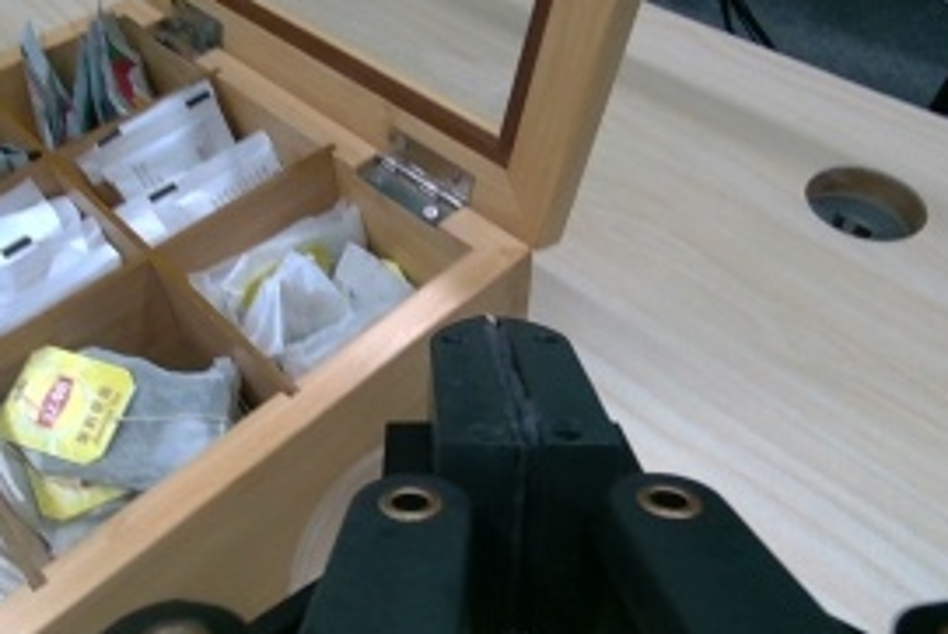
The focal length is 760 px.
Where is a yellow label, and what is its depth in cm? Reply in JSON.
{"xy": [68, 397], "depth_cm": 20.8}
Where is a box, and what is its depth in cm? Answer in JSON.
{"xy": [456, 176], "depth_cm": 23.4}
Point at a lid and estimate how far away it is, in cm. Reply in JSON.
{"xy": [439, 33], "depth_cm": 43.7}
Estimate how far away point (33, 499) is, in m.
0.195
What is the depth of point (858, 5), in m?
1.612
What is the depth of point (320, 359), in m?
0.212
